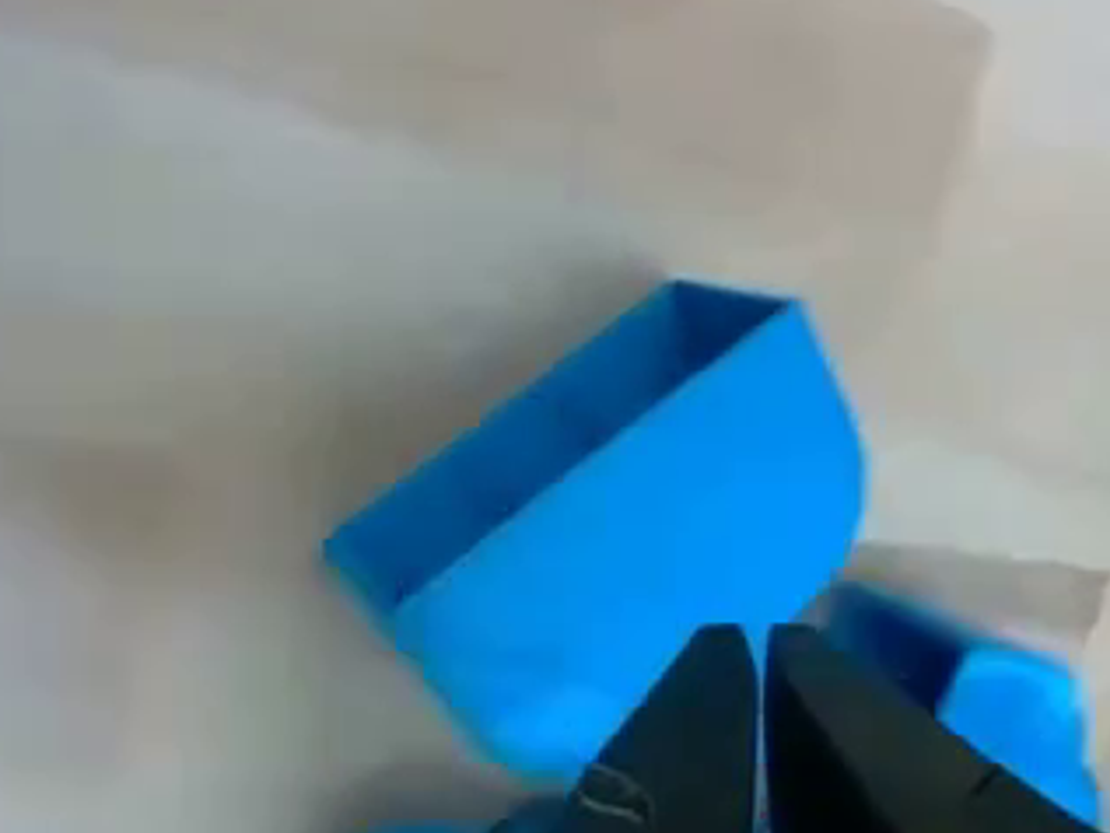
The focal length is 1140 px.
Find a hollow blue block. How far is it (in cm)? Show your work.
Location: (642, 512)
Edge pixels: (427, 678), (831, 377)
Apparent size = sqrt((831 - 427)^2 + (678 - 377)^2) = 504 px
True size: about 6.4 cm
Depth = focal length * true size / apparent size = 1140 * 6.4 / 504 = 14.5 cm
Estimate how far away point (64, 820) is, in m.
0.15
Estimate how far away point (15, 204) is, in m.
0.13
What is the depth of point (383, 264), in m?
0.15
